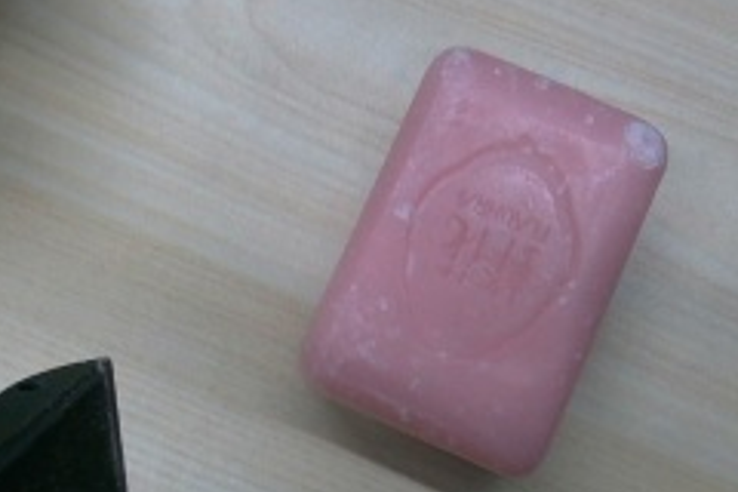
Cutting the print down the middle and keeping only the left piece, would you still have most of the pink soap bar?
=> no
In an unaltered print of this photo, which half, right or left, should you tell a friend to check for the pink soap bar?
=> right
